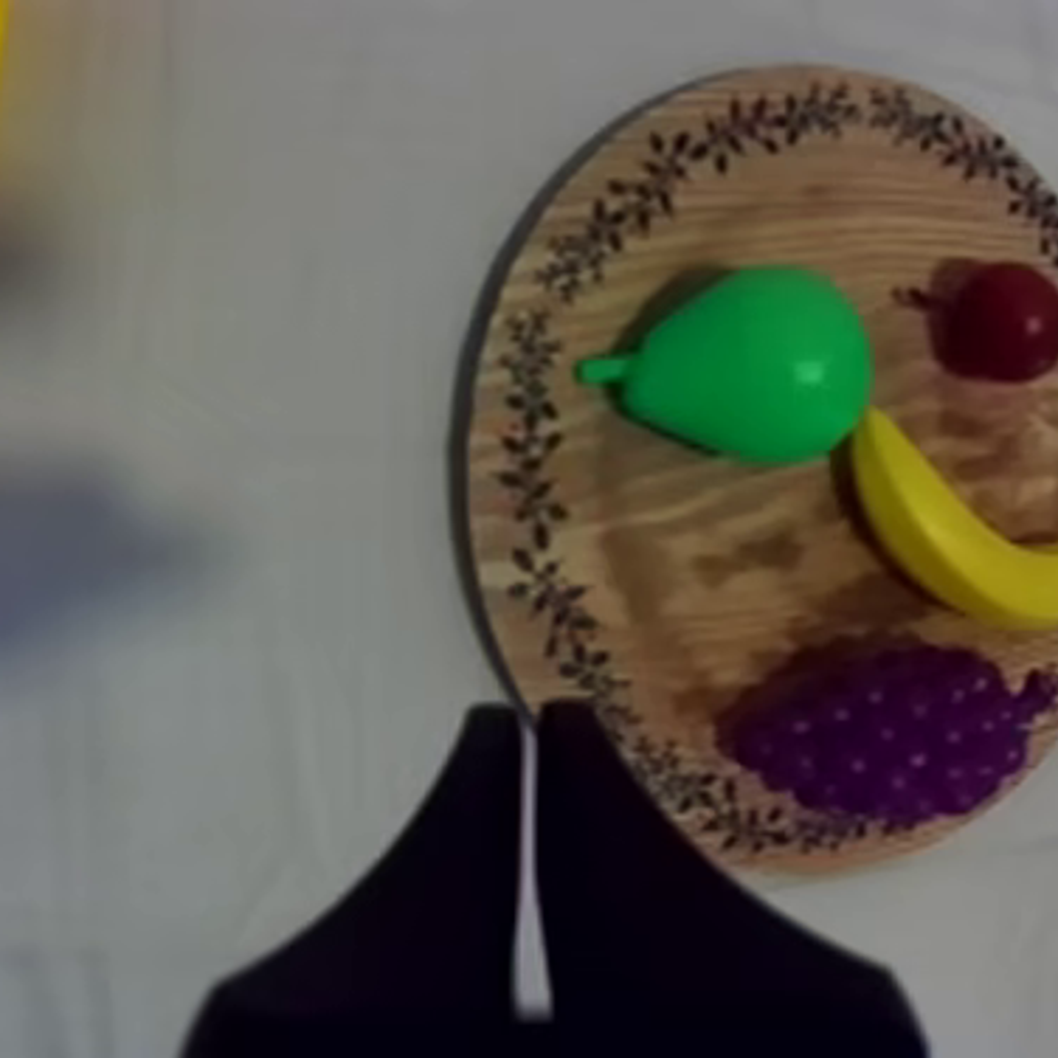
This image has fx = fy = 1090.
**need width of the pear
[meters] Answer in a sentence.**
I'd put it at 0.080 metres.

**Please tell me the depth of the wooden board as seen from the camera. [meters] Answer in a sentence.**
It's 0.406 metres away.

**Where along the depth axis is the small red fruit, counting from the camera, in meters? Tell me briefly.**
About 0.402 metres.

